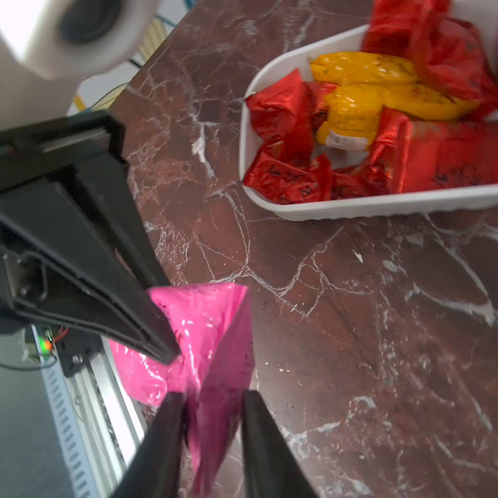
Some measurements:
### Working left-to-right across the frame, which of the white wrist-camera housing at (x=43, y=42) and the crinkled pink foil sachet at (x=208, y=319) gets handled last, the crinkled pink foil sachet at (x=208, y=319) or the white wrist-camera housing at (x=43, y=42)?
The crinkled pink foil sachet.

### After rotating the photo 90 degrees counterclockwise, is the white wrist-camera housing at (x=43, y=42) higher or lower than the crinkled pink foil sachet at (x=208, y=319)?
Lower.

